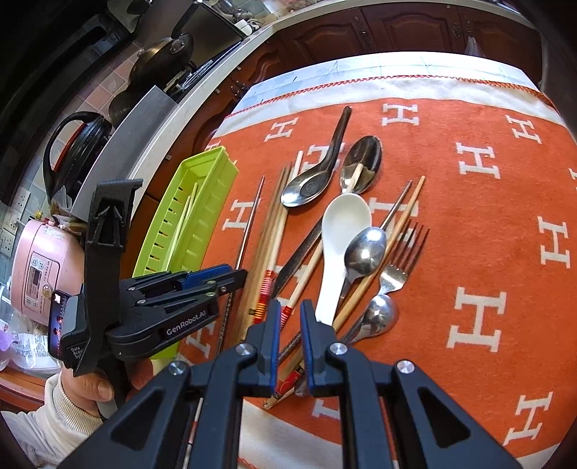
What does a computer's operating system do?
It manages the hardware and lets other programs run.

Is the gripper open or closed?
The gripper's two dark fingers look nearly closed, with a small gap between them.

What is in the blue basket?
The basket is green; it holds some chopsticks

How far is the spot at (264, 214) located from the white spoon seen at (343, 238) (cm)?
10.6

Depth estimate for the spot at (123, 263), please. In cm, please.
34.9

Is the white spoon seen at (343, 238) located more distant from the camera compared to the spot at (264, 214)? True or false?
False.

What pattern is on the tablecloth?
White H-like shapes on orange

